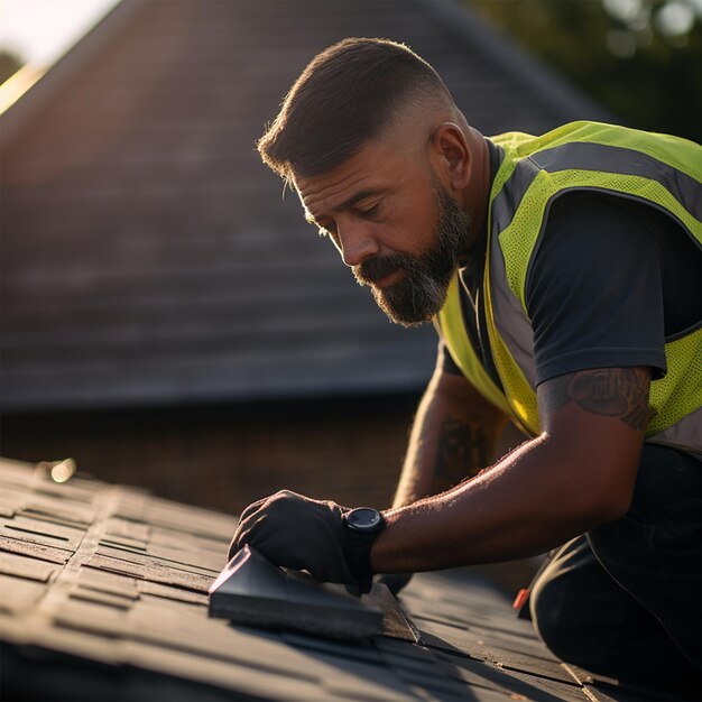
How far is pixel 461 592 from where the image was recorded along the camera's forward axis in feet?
15.4

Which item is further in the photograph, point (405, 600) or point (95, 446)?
point (95, 446)

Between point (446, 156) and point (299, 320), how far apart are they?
19.7 feet

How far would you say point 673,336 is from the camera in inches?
89.0

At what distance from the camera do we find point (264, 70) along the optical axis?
9.42 m

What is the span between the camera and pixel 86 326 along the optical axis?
8359 millimetres

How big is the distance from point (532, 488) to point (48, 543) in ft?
3.64

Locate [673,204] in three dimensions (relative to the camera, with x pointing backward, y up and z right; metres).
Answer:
(-2.20, 0.33, 0.72)

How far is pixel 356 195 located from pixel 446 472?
1201 millimetres

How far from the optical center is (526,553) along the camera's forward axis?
2.02 metres

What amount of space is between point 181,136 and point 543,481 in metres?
7.72

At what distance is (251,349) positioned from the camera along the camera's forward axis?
8328 mm

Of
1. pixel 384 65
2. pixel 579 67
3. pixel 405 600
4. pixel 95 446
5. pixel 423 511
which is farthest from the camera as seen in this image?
pixel 579 67

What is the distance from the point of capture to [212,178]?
29.3 ft

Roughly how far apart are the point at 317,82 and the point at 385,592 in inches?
52.2

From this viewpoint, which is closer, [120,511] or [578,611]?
[578,611]

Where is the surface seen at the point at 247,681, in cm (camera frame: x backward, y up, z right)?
(-134, -45, -14)

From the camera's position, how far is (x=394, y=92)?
8.14 ft

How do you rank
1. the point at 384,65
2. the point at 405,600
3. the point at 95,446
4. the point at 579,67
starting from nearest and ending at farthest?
the point at 384,65 < the point at 405,600 < the point at 95,446 < the point at 579,67

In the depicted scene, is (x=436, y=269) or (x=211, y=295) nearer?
(x=436, y=269)

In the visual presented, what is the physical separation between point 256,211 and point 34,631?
779cm

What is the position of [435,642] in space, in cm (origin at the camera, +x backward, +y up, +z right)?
(-236, -70, 20)

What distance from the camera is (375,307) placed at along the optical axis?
861 centimetres
